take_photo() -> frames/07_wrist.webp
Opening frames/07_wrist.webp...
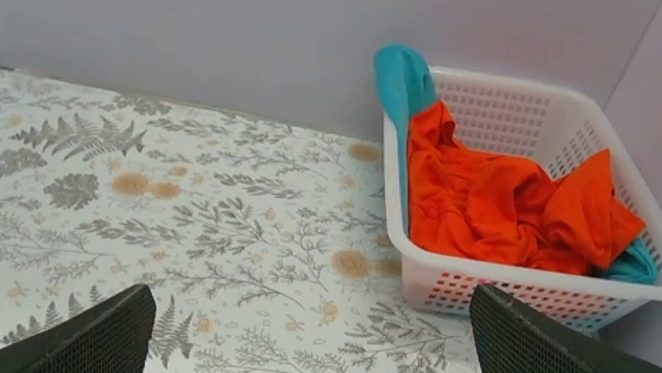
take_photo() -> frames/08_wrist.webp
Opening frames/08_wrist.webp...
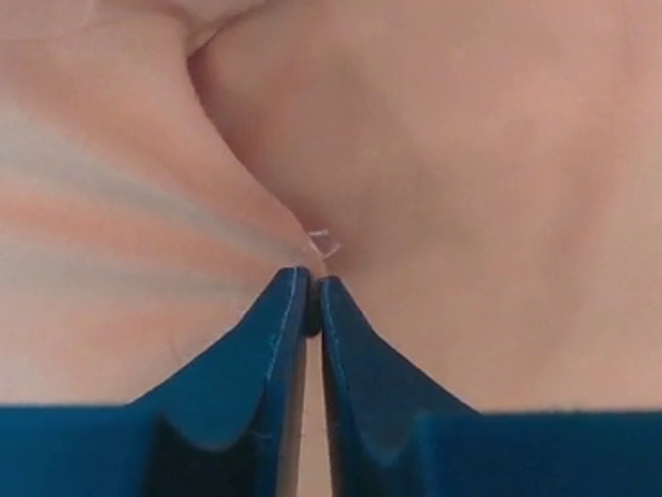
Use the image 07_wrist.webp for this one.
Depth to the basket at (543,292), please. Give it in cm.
45.7 cm
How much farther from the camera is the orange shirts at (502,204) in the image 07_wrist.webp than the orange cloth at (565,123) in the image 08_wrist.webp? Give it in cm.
37.8 cm
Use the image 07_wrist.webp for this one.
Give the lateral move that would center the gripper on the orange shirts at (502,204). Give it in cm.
18.2 cm right
